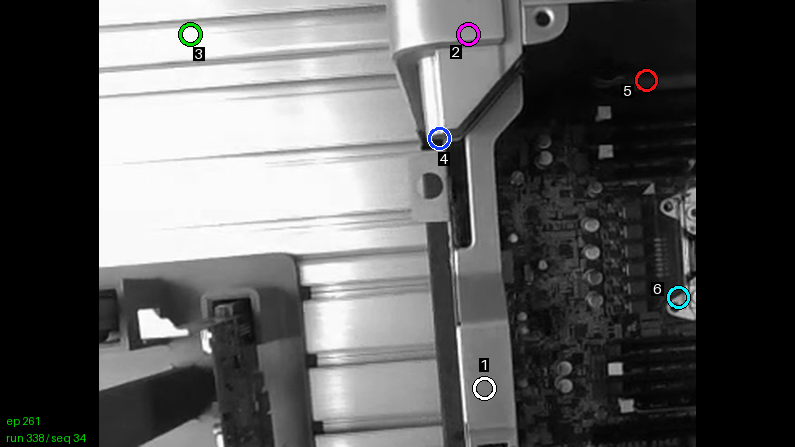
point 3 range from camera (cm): 39
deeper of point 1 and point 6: point 6
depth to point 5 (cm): 33
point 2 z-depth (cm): 21
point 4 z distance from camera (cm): 22
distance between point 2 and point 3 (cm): 24
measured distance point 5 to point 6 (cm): 12
